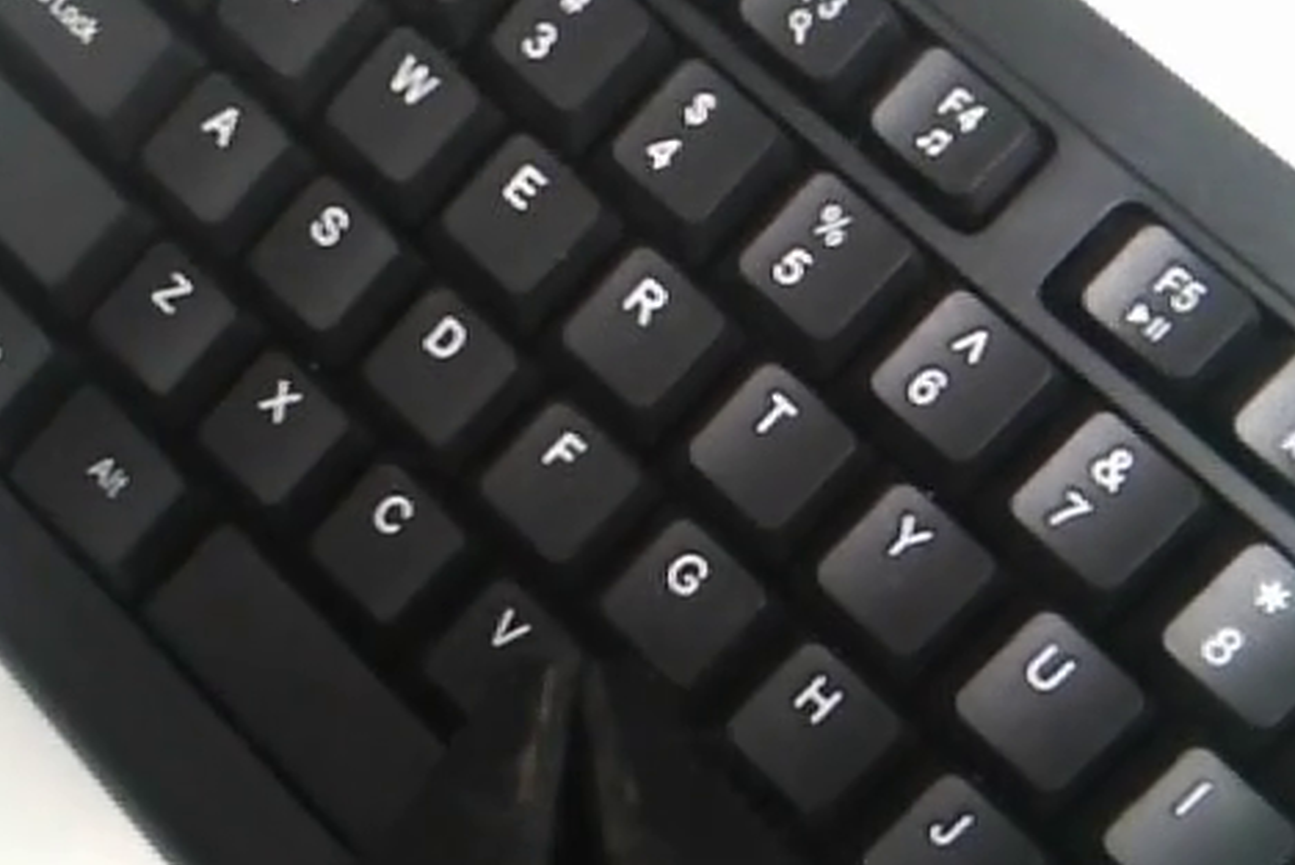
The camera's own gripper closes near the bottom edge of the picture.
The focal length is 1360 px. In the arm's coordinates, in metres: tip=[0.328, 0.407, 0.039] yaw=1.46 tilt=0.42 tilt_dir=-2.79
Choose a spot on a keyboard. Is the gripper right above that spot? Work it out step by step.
Keyboard: pixel (346, 277)
Going straight down, the gripper lands at: (619, 762)
Gap right in the image ≈ -0.033 m
Gap up in the image ≈ 0.054 m
Image right, in the arm's axes = (cos(yaw), sin(yaw)) = (cos(1.46), sin(1.46)) = (0.111, 0.994)
Image up, in the arm's axes = (-sin(yaw), cos(yaw)) = (-0.994, 0.111)
Move = gap right × image right + gap up × image up = -0.033 × (0.111, 0.994) + 0.054 × (-0.994, 0.111) = (-0.057, -0.027) m
New position = tip + move = (0.328, 0.407) + (-0.057, -0.027) = (0.271, 0.380) m
Distance to move = √((-0.057)² + (-0.027)²) = 0.063 m
Lined up (within 0.02 m)? 0.063 ≥ 0.02, so no
